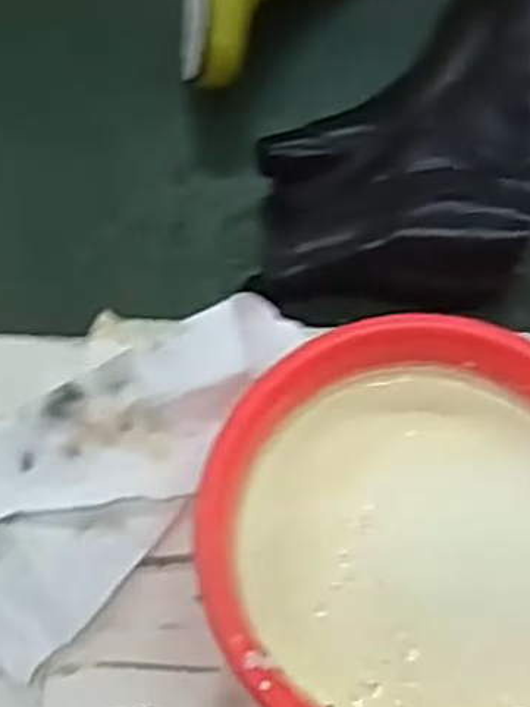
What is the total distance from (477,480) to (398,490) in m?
0.04

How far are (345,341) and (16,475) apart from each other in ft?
0.59

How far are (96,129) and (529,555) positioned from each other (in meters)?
0.52

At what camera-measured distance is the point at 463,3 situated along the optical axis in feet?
1.77

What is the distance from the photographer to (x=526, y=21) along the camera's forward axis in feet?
1.72

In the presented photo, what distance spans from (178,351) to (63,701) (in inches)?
6.96

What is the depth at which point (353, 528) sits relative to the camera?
0.42 meters

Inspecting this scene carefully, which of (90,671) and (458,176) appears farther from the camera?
(458,176)

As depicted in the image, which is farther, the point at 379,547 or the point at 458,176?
the point at 458,176

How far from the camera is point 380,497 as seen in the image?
42.0cm

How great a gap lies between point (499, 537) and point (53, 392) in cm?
23.3

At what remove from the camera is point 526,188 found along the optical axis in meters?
0.51

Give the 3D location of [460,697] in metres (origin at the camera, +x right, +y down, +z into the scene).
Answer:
(0.082, 0.146, 0.390)

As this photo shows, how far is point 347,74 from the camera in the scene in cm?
69.2

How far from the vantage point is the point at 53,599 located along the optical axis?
44.8cm

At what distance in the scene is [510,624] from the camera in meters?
0.40

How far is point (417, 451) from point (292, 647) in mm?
104

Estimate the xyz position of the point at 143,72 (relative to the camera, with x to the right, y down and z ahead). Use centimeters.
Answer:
(-9.9, -22.7, 77.4)

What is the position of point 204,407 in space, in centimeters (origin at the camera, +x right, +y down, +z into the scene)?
(-3.0, 2.7, 46.7)

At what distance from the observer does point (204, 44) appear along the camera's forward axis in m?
0.56
